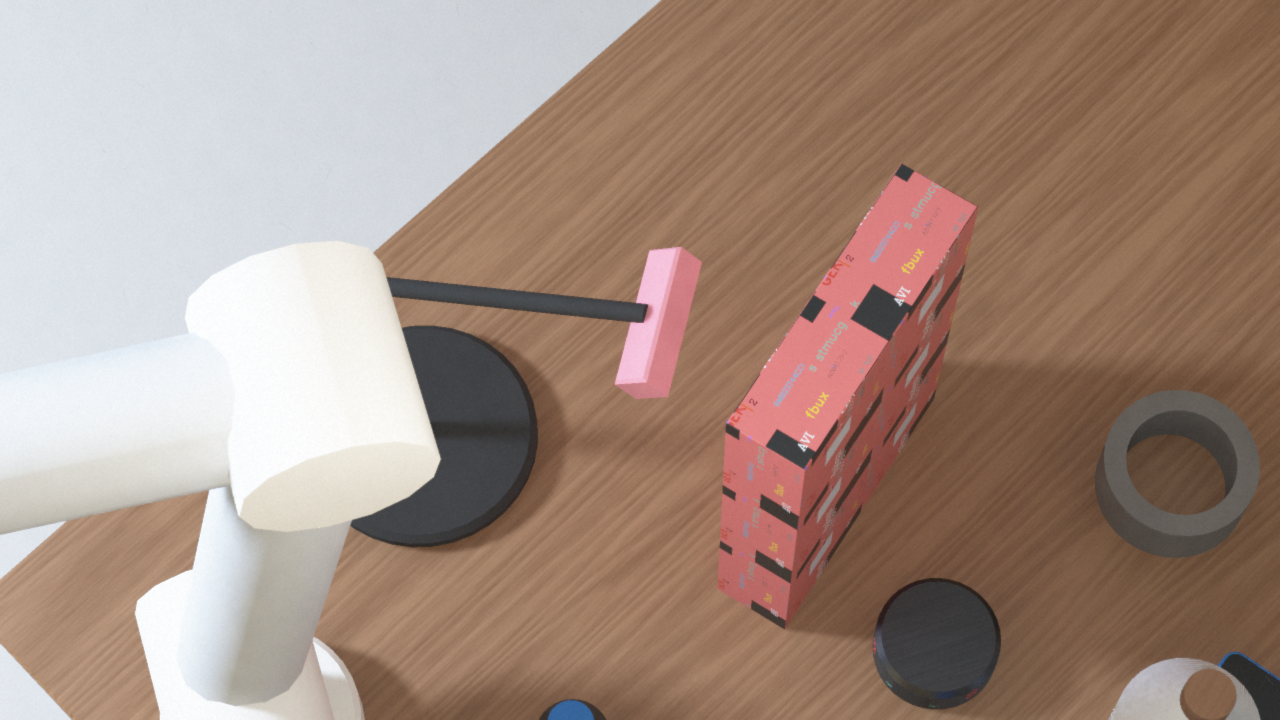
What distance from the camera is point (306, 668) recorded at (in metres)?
1.839

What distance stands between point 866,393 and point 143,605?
472mm

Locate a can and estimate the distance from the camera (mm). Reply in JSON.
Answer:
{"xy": [936, 643], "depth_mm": 1989}

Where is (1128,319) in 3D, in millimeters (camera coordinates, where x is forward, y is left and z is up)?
(2113, -349, 29)

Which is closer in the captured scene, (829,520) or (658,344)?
(658,344)

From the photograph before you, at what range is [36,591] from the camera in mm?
2045

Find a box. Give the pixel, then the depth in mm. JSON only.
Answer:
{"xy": [840, 395], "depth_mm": 1744}

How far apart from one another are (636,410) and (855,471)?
222mm

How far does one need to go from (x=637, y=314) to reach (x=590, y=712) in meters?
0.288

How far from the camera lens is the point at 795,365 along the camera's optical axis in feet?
5.747

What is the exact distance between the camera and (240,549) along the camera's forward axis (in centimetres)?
159.2

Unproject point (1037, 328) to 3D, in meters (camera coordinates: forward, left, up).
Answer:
(2.111, -0.284, 0.022)

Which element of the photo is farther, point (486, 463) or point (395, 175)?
point (395, 175)

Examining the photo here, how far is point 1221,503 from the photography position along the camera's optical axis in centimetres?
201.0

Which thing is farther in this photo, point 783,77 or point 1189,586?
point 783,77

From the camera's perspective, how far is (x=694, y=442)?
208.1 cm

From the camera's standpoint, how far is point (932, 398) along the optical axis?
81.92 inches

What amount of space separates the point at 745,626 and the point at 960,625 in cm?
14.8

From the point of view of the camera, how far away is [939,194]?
1792mm
